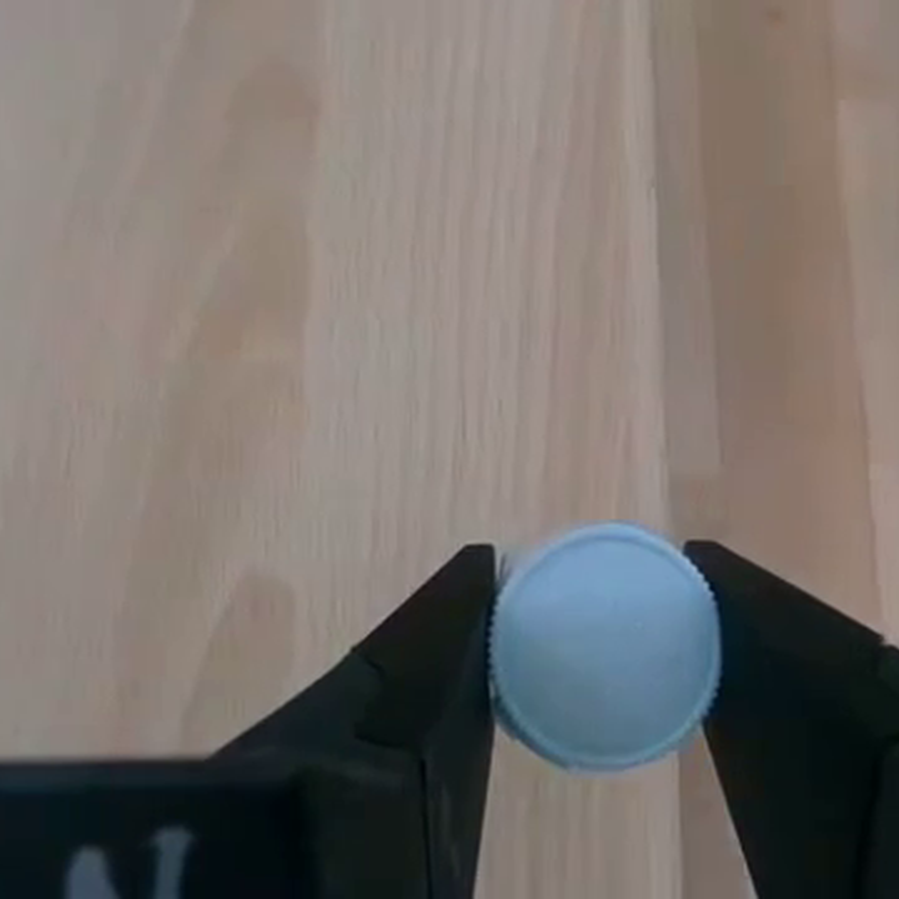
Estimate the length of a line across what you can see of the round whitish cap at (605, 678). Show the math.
Physical size: about 2.6 cm
Edge pixels: (605, 525), (605, 770)
Size in the image = 770 - 525 = 245 px
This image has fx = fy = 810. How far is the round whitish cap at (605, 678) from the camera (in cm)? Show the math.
Distance = focal length * physical size / size in the image = 810 * 2.6 / 245 = 8.6 cm
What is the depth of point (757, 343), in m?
0.261
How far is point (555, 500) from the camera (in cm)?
20.1
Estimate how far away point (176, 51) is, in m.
0.221
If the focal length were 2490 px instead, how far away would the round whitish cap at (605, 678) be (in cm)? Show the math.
Distance = focal length * physical size / size in the image = 2490 * 2.6 / 245 = 26.4 cm
